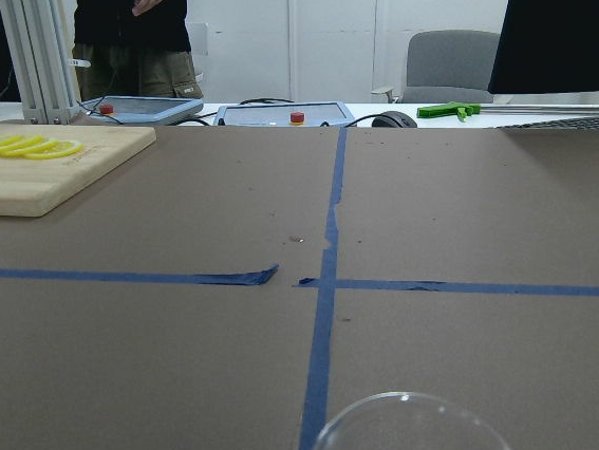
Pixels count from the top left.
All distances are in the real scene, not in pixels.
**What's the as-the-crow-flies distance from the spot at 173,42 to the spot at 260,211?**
Approximately 1.391 meters.

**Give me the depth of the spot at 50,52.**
Approximately 0.630 meters.

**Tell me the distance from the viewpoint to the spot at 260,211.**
Approximately 0.410 meters.

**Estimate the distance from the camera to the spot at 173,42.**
Approximately 1.611 meters.

